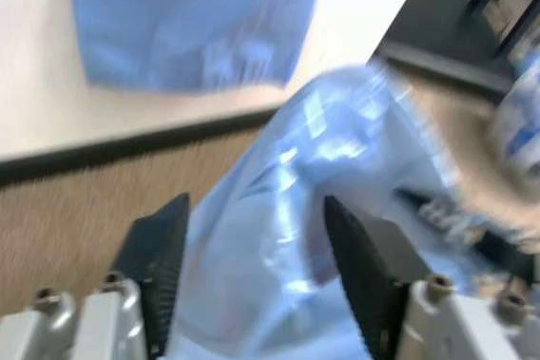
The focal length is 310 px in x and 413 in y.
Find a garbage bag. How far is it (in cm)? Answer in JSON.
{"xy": [147, 37], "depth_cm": 41.5}
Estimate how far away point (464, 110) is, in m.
1.052
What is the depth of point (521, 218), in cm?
91.7
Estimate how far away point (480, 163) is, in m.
0.961
